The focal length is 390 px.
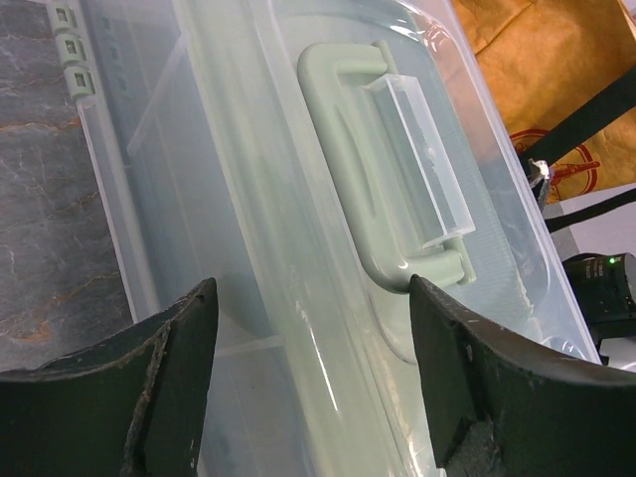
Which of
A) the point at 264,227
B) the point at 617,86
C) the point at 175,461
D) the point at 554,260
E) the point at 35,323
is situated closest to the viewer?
the point at 175,461

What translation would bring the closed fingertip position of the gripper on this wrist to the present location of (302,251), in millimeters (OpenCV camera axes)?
(-6, -15, -9)

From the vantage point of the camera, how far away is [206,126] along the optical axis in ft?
0.480

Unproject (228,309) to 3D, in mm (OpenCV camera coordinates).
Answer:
(-36, 26, 147)

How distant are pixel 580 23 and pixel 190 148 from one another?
43.7 centimetres

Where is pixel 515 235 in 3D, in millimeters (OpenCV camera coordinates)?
(108, -3, 218)

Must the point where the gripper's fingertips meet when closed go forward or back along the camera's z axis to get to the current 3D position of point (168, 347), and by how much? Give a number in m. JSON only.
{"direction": "back", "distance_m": 0.055}

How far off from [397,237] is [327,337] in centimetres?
5.6

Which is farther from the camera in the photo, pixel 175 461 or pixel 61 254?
pixel 61 254

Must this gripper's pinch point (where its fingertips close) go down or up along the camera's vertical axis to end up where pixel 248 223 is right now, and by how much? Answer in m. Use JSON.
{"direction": "up", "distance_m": 0.025}

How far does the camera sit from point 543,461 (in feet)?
0.214

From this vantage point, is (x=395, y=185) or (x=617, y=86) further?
(x=617, y=86)

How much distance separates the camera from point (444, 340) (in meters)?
0.109

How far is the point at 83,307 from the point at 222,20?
0.712 feet

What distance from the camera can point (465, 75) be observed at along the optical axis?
0.230m

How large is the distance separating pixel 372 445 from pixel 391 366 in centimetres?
2.9

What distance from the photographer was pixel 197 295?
124mm

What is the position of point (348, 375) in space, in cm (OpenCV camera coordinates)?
(0.9, 4.8, 13.7)

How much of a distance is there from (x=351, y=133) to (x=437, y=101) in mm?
77

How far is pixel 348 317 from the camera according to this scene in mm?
142

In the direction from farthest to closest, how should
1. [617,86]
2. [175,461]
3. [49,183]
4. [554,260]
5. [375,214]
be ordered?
1. [617,86]
2. [49,183]
3. [554,260]
4. [375,214]
5. [175,461]

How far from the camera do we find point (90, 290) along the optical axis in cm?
27.1

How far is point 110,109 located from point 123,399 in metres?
0.158

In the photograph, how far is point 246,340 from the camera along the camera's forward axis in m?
0.141

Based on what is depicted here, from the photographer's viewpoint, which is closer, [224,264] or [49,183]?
[224,264]

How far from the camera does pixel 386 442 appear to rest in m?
0.138

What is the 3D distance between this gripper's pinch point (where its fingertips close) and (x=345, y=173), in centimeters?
4.9
